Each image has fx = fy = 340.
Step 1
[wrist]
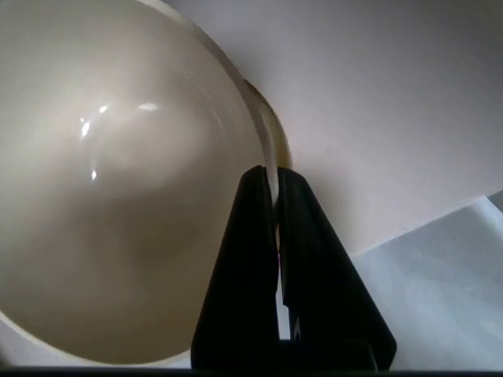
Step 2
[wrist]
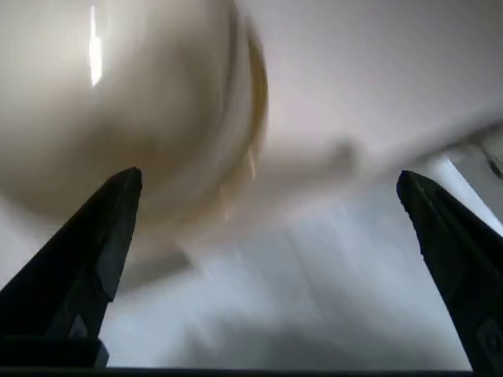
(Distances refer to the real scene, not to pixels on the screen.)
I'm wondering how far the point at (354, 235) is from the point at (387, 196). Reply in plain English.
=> The distance of the point at (387, 196) from the point at (354, 235) is about 8.2cm.
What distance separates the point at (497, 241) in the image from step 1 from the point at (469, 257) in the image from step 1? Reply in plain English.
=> distance from the point at (497, 241) in the image from step 1 to the point at (469, 257) in the image from step 1 is roughly 4.4cm
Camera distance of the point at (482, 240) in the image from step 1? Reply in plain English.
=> Looking through the camera, the point at (482, 240) in the image from step 1 is about 50.8cm away.
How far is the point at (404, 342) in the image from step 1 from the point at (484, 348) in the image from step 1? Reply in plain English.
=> The estimated distance from the point at (484, 348) in the image from step 1 to the point at (404, 342) in the image from step 1 is 10.5cm.
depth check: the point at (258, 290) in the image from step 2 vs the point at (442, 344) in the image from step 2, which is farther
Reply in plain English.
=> Comparing the point at (442, 344) in the image from step 2 and the point at (258, 290) in the image from step 2, the more distant object is the point at (258, 290) in the image from step 2.
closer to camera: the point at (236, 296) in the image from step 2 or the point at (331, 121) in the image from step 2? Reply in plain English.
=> Depth-wise, of the point at (236, 296) in the image from step 2 and the point at (331, 121) in the image from step 2, the nearer is the point at (331, 121) in the image from step 2.
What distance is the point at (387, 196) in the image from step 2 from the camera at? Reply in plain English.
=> The distance from the camera to the point at (387, 196) in the image from step 2 is 55.8cm.
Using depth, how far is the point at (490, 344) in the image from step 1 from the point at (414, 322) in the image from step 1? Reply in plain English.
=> The vector from the point at (490, 344) in the image from step 1 to the point at (414, 322) in the image from step 1 has a length of 9.9cm.
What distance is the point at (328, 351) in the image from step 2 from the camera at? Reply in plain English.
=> The scene depth at the point at (328, 351) in the image from step 2 is 58.0cm.
